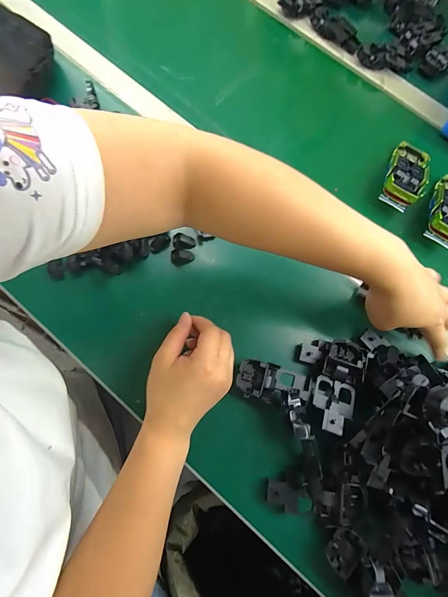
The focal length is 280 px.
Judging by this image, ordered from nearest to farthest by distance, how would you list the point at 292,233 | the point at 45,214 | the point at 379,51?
the point at 45,214
the point at 292,233
the point at 379,51

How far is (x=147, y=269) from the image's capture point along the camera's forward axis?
0.37 m

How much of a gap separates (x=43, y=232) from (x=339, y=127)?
3.267 feet

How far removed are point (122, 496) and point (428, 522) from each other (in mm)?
278

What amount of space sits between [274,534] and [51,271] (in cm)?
37.8

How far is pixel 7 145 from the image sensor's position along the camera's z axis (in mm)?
142

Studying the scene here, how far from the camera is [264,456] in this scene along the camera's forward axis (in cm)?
30.7

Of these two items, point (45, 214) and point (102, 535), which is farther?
point (102, 535)

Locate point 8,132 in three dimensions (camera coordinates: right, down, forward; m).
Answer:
(-0.110, -0.085, 0.144)

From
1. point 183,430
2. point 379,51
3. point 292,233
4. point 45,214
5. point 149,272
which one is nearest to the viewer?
point 45,214

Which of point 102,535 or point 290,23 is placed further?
point 290,23

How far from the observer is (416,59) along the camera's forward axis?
1.610ft

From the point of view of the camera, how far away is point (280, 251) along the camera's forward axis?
266 millimetres

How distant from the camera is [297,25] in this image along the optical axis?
0.50 m

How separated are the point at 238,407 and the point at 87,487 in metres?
0.21

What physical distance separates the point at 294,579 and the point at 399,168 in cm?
73.7

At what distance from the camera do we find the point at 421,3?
0.51 metres

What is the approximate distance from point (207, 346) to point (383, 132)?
3.139 feet

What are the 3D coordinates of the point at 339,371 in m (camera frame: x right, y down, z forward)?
(0.130, 0.082, 0.319)

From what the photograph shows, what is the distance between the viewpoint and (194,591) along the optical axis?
1.483 ft

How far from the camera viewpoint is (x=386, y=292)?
26.1 cm

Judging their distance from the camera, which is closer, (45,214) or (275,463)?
(45,214)

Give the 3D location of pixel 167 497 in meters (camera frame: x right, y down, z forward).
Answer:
(-0.054, 0.191, 0.270)
